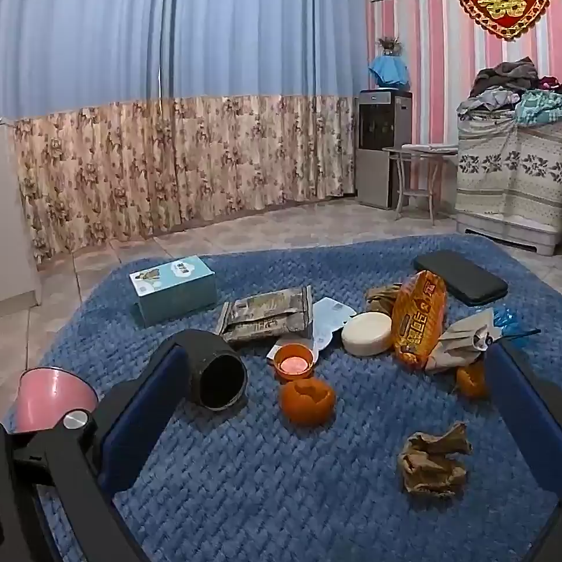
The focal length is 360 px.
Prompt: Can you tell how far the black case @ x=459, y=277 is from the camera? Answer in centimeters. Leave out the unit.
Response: 51.9

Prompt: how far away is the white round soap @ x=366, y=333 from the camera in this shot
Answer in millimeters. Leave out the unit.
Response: 382

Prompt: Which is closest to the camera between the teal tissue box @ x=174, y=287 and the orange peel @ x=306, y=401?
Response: orange peel

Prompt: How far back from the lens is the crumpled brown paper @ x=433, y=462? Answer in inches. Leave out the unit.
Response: 8.5

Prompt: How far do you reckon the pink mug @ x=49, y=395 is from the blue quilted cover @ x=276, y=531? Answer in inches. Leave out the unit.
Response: 7.9

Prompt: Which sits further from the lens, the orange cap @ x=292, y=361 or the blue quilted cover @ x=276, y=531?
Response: orange cap

